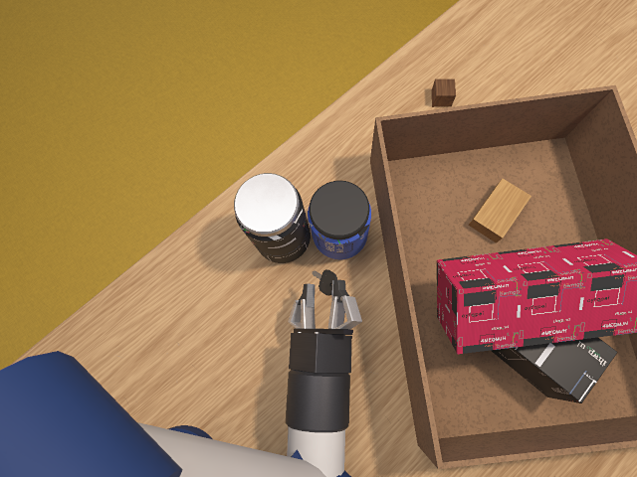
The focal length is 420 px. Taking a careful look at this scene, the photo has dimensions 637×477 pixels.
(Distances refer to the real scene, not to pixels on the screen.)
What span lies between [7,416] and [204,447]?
0.415 feet

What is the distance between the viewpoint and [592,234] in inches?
23.02

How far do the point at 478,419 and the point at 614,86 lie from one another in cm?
45.0

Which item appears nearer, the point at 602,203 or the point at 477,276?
the point at 477,276

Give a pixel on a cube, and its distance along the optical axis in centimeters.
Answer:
(443, 92), 63.2 centimeters

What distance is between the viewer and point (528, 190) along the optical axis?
1.996 feet

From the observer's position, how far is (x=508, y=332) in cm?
43.4

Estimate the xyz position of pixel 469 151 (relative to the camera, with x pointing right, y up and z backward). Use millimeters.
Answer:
(228, 132, -631)

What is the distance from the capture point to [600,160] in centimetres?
55.5

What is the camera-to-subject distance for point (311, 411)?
0.434 m

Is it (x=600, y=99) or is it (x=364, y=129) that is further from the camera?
(x=364, y=129)

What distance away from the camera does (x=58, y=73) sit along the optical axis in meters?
1.606

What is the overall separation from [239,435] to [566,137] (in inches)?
24.84

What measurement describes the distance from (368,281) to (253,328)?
17.4 centimetres

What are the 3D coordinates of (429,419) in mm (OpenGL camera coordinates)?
(113, -185, -424)

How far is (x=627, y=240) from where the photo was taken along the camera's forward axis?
1.720 feet

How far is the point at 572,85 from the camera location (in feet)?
2.150

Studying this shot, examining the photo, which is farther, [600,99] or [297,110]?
[297,110]

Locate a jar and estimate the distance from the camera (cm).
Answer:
[273, 217], 47.2 cm

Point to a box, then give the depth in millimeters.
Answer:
[537,295], 418 millimeters
